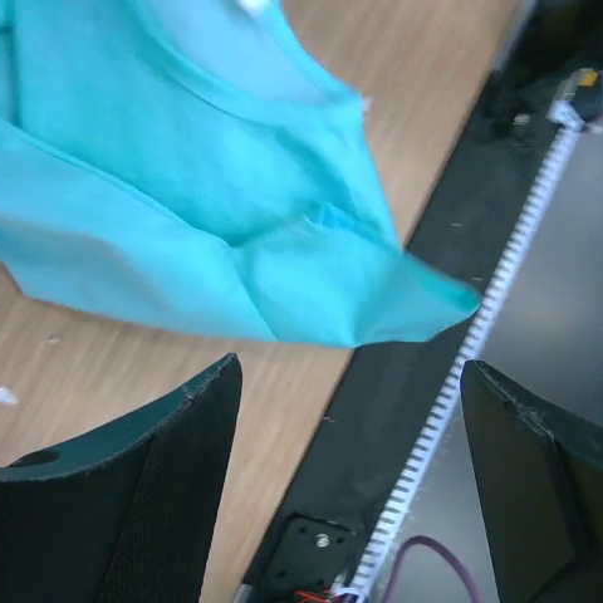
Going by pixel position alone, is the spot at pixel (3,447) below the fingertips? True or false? True
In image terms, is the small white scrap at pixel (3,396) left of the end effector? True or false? True
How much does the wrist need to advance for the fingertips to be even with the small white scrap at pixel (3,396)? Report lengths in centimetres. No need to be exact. 8 cm
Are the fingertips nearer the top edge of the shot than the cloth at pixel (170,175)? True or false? False
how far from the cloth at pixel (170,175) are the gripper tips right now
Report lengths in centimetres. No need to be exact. 22 cm
